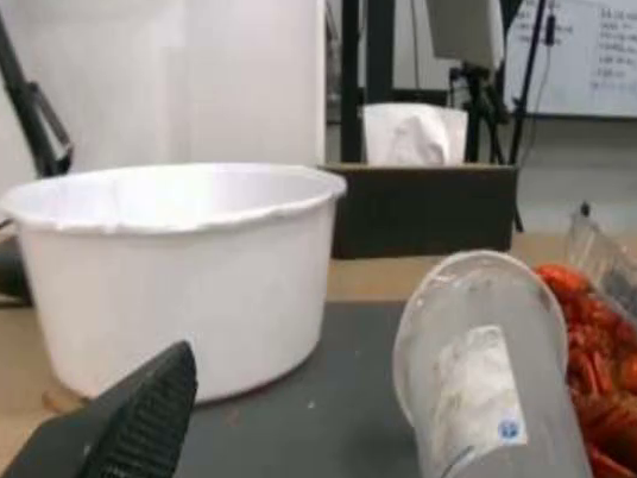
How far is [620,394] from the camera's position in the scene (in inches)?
11.51

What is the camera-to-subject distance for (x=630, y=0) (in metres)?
2.41

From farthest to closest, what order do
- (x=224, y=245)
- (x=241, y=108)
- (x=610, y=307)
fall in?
(x=241, y=108)
(x=610, y=307)
(x=224, y=245)

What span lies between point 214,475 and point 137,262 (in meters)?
0.10

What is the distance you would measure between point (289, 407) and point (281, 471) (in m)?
0.06

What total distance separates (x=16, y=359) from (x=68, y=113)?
354mm

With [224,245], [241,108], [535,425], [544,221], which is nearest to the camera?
[535,425]

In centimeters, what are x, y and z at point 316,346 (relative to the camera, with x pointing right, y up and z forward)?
(0.0, -6.3, 45.0)

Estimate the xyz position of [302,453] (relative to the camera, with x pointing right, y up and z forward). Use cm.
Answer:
(-0.8, -9.0, 32.1)

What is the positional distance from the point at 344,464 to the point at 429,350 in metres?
0.08

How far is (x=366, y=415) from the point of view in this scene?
0.36 meters

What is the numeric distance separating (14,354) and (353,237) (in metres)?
0.34

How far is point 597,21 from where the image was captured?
242.5cm

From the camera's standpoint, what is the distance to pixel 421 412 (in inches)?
9.80

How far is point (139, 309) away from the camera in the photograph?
1.121 ft

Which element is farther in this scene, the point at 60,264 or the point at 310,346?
the point at 310,346

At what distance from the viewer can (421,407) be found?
251 millimetres

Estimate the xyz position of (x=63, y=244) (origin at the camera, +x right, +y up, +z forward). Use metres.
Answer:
(-0.140, -0.003, 0.339)

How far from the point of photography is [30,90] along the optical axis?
0.61 m

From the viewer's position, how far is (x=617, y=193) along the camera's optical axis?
2.73 meters

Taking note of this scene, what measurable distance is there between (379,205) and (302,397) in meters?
0.31

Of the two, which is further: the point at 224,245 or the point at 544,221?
the point at 544,221

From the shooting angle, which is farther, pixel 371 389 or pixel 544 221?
pixel 544 221
